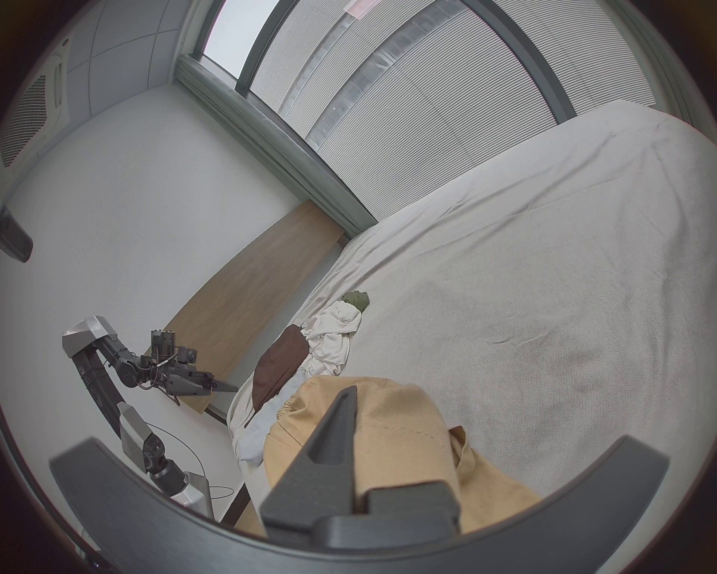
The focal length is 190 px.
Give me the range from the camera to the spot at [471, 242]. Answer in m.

Roughly 0.406 metres

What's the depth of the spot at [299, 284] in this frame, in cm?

Roughly 116.5 centimetres

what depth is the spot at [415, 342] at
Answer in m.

Roughly 0.330 metres

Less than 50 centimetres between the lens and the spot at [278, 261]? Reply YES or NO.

NO

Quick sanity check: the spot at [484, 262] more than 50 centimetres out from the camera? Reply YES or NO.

NO

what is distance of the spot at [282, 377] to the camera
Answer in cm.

Roughly 51.7 centimetres

